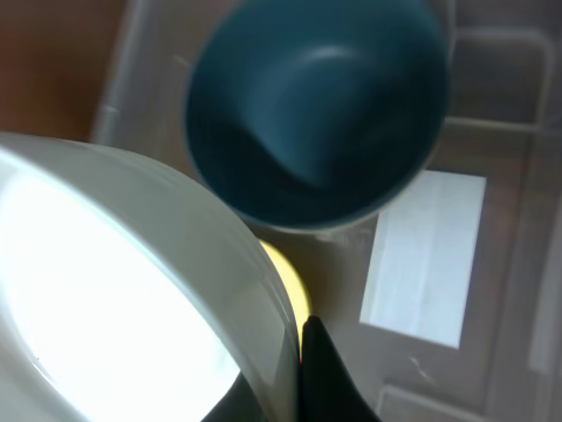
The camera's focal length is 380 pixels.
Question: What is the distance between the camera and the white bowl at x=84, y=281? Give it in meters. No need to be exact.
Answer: 0.13 meters

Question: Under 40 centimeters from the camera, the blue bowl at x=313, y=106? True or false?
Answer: True

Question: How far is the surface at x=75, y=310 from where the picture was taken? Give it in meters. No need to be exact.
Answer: 0.13 meters

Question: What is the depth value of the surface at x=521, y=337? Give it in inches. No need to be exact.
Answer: 10 inches

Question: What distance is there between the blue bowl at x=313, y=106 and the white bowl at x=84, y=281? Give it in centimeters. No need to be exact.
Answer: 20 centimeters

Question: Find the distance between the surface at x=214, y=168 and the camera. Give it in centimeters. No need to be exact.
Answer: 26 centimeters

